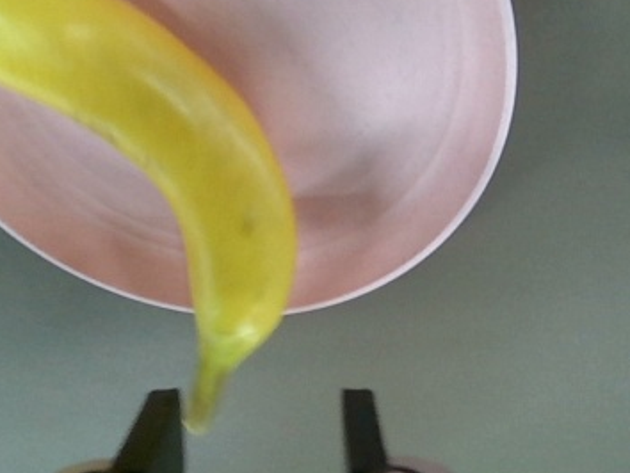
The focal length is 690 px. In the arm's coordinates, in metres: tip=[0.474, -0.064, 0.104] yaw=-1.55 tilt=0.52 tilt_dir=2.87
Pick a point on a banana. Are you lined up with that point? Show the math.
Banana: pixel (89, 66)
Going straight down, the gripper lands at: (295, 270)
Error right in the image: about -0.048 m
Error up in the image: about 0.070 m
Image right, in the arm's axes = (cos(yaw), sin(yaw)) = (cos(-1.55), sin(-1.55)) = (0.021, -1.000)
Image up, in the arm's axes = (-sin(yaw), cos(yaw)) = (1.000, 0.021)
Move = error right * image right + error up * image up = -0.048 * (0.021, -1.000) + 0.070 * (1.000, 0.021) = (0.069, 0.049) m
Goal = tip + move = (0.474, -0.064) + (0.069, 0.049) = (0.543, -0.015) m
Length of the move = sqrt(0.069^2 + 0.049^2) = 0.085 m
Lined up (within 0.02 m)? 0.085 >= 0.02, so no
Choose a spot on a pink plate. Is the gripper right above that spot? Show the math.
Pink plate: pixel (337, 13)
Going straight down, the gripper lands at: (295, 270)
Error right in the image: about 0.006 m
Error up in the image: about 0.063 m
Image right, in the arm's axes = (cos(yaw), sin(yaw)) = (cos(-1.55), sin(-1.55)) = (0.021, -1.000)
Image up, in the arm's axes = (-sin(yaw), cos(yaw)) = (1.000, 0.021)
Move = error right * image right + error up * image up = 0.006 * (0.021, -1.000) + 0.063 * (1.000, 0.021) = (0.063, -0.005) m
Goal = tip + move = (0.474, -0.064) + (0.063, -0.005) = (0.537, -0.069) m
Length of the move = sqrt(0.063^2 + (-0.005)^2) = 0.063 m
Lined up (within 0.02 m)? 0.063 >= 0.02, so no
